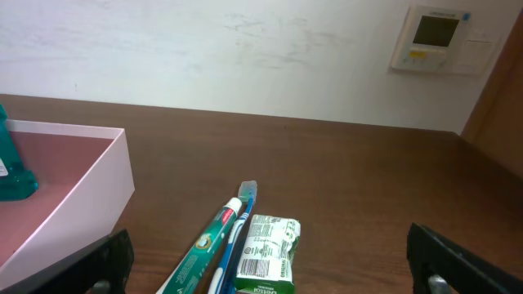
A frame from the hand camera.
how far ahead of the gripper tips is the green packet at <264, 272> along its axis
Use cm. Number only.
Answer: 10
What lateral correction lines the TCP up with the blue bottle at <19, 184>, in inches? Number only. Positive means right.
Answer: -11
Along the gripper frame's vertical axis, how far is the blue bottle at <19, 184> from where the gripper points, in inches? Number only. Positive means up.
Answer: -4
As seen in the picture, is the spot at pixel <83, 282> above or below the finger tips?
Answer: below
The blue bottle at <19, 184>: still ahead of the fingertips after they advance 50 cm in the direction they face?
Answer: no
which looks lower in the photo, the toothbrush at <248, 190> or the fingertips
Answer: the fingertips
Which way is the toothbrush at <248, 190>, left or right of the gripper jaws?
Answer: left
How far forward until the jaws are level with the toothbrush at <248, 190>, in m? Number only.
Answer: 0.23
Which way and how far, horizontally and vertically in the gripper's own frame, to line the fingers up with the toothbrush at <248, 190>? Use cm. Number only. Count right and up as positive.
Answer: -2, -13
